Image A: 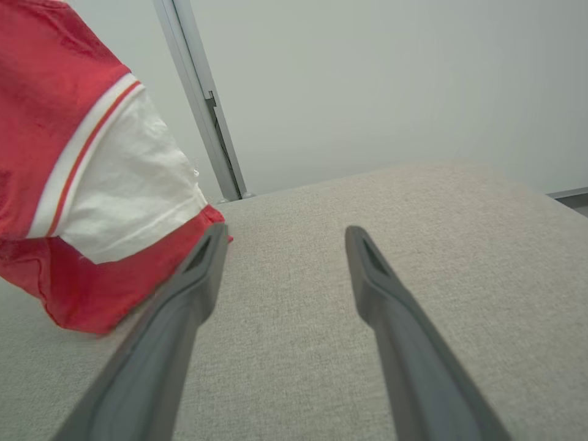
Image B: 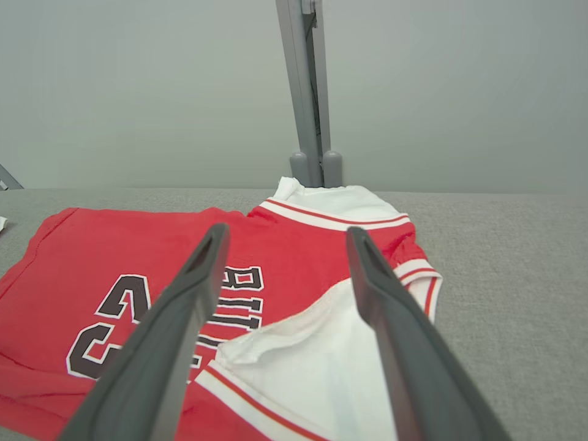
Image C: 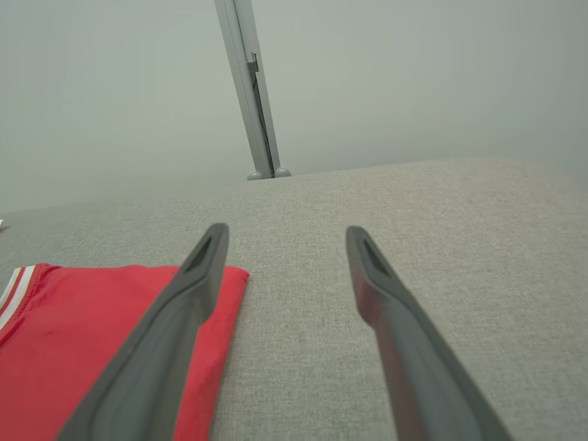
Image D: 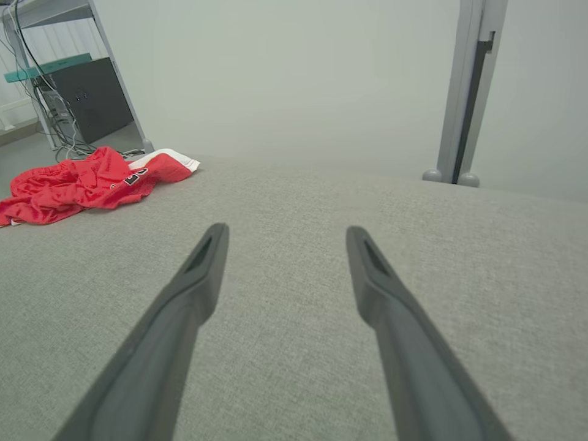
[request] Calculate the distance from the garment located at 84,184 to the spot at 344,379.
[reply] ~45.5 centimetres
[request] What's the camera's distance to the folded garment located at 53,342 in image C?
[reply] ~21.5 centimetres
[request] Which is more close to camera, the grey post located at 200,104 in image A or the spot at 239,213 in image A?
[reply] the spot at 239,213 in image A
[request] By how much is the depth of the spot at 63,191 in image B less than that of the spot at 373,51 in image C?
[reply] 11.1 centimetres
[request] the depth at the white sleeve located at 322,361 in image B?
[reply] ~20.1 centimetres
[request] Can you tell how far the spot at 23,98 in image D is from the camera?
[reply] ~246.0 centimetres
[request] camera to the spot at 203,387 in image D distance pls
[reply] ~19.3 centimetres
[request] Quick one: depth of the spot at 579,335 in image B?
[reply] ~19.9 centimetres
